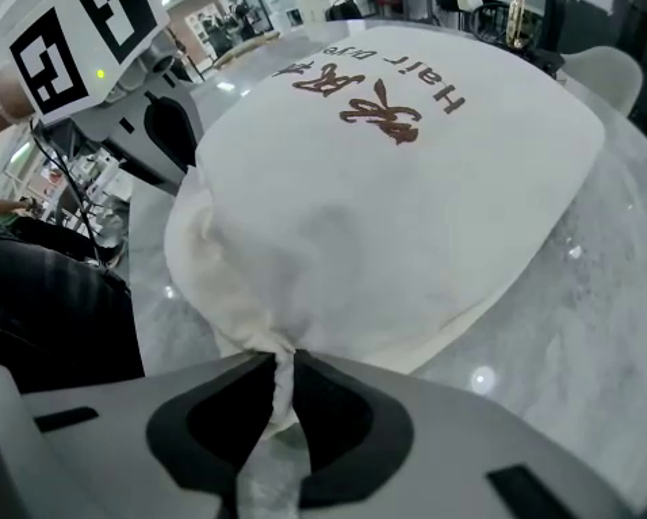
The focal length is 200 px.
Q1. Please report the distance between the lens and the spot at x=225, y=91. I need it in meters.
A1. It's 0.294 m away.

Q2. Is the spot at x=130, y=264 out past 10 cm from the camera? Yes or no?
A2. Yes

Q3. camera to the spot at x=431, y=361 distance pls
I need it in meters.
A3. About 0.112 m.

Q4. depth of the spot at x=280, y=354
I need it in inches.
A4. 4.1 in, roughly.

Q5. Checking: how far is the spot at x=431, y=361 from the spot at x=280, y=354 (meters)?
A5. Straight line: 0.088 m.

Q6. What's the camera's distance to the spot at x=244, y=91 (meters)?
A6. Estimated at 0.265 m.

